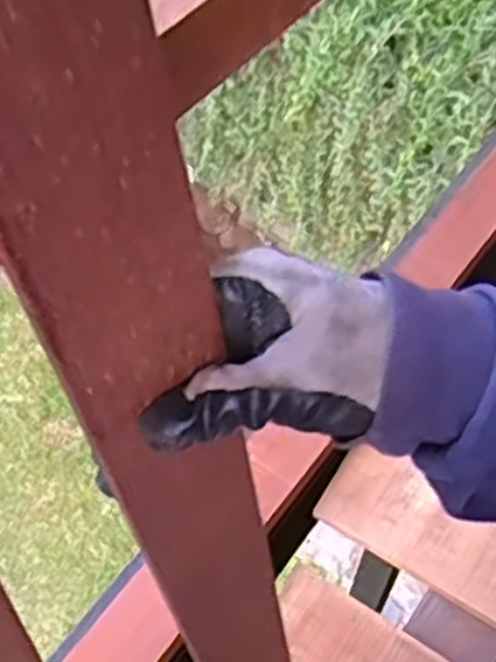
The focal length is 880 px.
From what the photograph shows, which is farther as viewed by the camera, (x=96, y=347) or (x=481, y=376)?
(x=481, y=376)

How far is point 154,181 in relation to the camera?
0.270 meters

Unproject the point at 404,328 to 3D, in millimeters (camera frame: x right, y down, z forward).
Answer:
(61, 0, 342)

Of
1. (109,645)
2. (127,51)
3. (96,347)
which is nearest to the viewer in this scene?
(127,51)

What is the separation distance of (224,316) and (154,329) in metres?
0.042

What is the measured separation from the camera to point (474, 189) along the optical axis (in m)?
1.165

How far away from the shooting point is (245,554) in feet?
1.595

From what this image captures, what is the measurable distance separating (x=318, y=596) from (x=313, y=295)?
58.2 centimetres

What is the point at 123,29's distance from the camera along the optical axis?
23.6 cm

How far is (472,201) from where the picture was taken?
1.165 metres

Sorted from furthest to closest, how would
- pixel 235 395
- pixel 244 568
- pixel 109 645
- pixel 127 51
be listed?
pixel 109 645, pixel 244 568, pixel 235 395, pixel 127 51

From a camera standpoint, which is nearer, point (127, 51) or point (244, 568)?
point (127, 51)

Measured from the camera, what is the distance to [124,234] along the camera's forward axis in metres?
0.274

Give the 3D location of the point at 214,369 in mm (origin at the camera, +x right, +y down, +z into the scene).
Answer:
(-13, 15, 336)

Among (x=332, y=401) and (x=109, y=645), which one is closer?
(x=332, y=401)

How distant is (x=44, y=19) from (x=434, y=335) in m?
0.192

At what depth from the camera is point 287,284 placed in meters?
0.343

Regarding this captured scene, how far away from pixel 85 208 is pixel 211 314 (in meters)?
0.087

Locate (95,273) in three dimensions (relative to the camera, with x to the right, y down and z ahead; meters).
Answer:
(-0.047, -0.017, 0.275)

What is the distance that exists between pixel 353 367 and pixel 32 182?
0.482ft

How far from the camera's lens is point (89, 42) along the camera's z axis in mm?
228

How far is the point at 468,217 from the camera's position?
3.808 feet

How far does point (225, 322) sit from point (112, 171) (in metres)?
0.101
